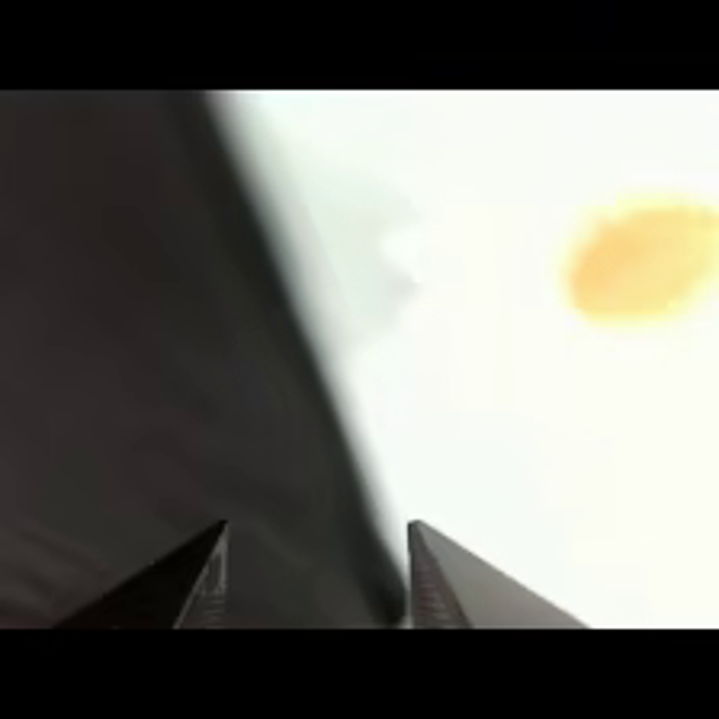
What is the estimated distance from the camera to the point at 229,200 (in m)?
0.224

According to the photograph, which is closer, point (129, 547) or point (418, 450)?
point (418, 450)

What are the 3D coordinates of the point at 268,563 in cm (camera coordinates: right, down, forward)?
(-1.8, 6.6, 29.7)

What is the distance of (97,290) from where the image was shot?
0.265 meters

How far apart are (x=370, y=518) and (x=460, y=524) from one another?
0.108 feet

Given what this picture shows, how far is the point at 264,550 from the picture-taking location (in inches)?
11.57

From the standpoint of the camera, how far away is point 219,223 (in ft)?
0.754

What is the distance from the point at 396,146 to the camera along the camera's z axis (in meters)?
0.194

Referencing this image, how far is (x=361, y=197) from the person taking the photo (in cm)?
20.5

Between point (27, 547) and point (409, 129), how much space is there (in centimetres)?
28.4

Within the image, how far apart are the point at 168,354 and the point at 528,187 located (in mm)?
138

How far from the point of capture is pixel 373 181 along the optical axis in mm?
201

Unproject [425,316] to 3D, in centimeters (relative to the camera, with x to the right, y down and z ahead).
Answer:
(3.3, -2.4, 21.4)

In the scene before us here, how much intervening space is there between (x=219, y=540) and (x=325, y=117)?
116 millimetres

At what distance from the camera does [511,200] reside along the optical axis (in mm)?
188

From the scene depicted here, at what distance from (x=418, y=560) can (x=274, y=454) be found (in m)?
0.098

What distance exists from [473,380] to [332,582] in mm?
111

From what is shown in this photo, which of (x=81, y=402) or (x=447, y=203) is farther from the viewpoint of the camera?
(x=81, y=402)

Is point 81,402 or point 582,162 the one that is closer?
point 582,162

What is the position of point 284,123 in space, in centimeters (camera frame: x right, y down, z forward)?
(-0.8, -7.7, 20.5)

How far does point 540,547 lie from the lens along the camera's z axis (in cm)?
23.6
